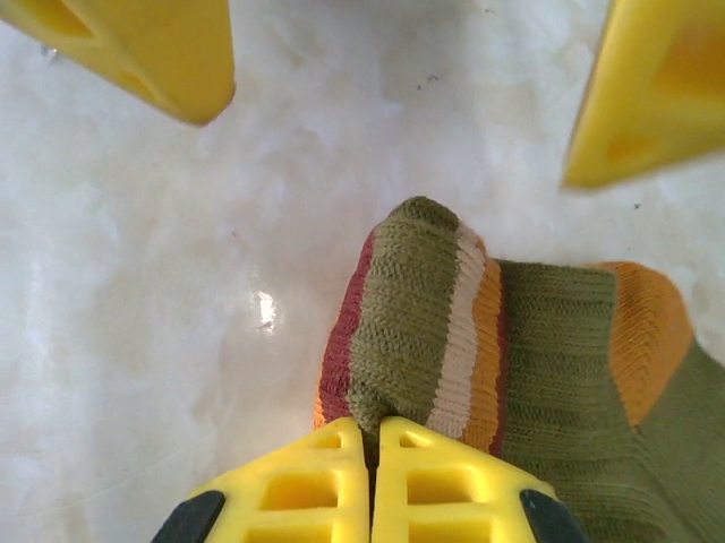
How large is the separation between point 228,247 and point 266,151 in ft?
0.096

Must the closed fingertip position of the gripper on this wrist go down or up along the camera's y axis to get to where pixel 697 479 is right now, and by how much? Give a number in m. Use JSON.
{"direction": "down", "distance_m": 0.020}

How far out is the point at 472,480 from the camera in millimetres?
68

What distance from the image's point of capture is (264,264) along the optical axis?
11.6cm

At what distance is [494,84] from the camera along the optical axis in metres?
0.144

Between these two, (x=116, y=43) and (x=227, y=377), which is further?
(x=227, y=377)

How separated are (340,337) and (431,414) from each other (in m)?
0.024

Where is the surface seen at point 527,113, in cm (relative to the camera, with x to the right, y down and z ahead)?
(5.4, -5.3, 14.5)

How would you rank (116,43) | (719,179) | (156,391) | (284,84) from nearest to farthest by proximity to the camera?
(116,43) < (156,391) < (284,84) < (719,179)

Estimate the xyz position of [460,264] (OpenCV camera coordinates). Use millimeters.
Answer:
(22, -3, 99)

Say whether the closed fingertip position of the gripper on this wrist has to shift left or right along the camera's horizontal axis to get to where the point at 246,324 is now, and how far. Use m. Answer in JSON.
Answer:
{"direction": "left", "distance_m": 0.030}

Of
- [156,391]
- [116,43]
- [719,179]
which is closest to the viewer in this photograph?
[116,43]

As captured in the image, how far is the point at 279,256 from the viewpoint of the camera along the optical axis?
117mm

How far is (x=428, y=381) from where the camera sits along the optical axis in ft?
0.299

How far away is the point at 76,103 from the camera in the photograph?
11.3 centimetres

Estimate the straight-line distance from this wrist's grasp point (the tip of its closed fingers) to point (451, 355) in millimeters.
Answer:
26

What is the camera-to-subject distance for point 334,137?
0.128 metres

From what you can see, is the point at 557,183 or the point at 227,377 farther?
the point at 557,183

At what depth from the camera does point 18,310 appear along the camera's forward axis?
10.1cm

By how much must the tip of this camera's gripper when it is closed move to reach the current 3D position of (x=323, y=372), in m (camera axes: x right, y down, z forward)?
(-0.009, -0.015, 0.002)

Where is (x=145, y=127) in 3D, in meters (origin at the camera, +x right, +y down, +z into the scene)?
(-0.057, -0.039, 0.116)

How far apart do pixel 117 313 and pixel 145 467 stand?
0.036 m

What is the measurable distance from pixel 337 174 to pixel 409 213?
0.035 meters

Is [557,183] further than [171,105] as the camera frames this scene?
Yes

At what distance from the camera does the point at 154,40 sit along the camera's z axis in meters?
0.073

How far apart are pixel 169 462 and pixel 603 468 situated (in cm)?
10.5

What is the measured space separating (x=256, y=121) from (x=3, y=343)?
0.266ft
